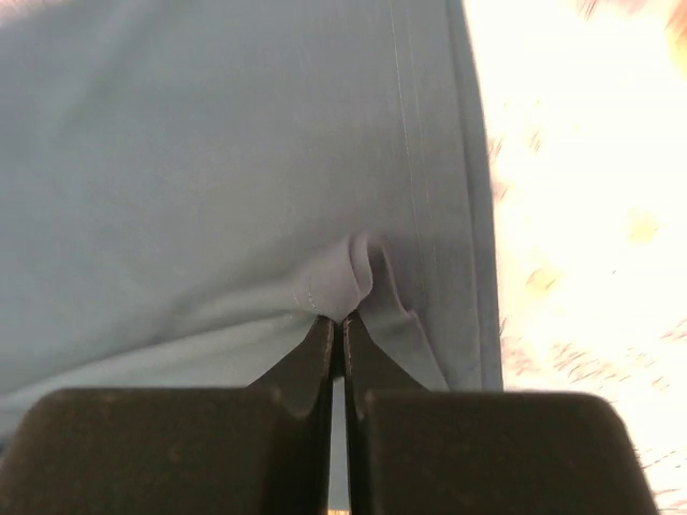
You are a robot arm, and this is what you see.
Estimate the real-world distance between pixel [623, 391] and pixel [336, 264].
Best guess: 13.0 cm.
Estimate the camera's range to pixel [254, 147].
The depth is 19.8 cm.
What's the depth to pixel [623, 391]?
17.0 cm or so.
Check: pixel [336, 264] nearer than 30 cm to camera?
yes
